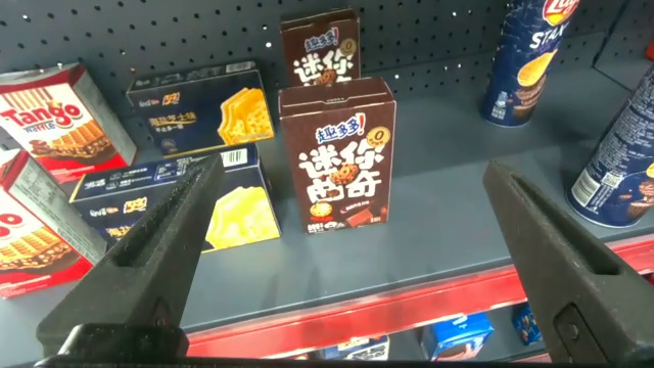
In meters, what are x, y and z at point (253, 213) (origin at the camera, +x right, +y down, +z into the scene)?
(-0.071, 0.024, 0.327)

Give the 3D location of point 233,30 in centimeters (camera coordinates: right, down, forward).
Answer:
(-11.7, -19.7, 41.6)

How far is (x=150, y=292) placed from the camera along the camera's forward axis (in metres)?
0.073

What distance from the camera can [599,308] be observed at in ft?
0.225

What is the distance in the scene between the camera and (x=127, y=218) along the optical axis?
0.986ft

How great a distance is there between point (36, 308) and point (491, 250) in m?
0.461

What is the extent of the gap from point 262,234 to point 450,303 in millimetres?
200

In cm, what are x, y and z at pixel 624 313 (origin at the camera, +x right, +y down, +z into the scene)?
(5.9, 2.5, 6.6)

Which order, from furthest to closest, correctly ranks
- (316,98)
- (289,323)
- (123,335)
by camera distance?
(289,323) > (316,98) > (123,335)

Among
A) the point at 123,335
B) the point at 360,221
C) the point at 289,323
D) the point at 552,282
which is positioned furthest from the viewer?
the point at 360,221

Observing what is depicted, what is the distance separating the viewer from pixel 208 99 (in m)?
0.429

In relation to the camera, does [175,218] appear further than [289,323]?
No

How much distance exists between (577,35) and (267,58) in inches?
18.66

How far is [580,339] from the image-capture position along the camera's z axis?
74mm

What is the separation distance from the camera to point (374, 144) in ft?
0.941

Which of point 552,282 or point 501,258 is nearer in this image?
point 552,282

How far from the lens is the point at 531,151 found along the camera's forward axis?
1.395ft

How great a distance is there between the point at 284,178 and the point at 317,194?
0.392 ft

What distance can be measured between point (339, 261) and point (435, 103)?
1.014 ft

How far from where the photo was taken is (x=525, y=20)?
36.4cm

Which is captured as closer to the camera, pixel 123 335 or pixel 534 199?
pixel 123 335

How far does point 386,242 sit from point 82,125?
0.387 meters

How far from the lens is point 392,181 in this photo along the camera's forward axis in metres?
0.410
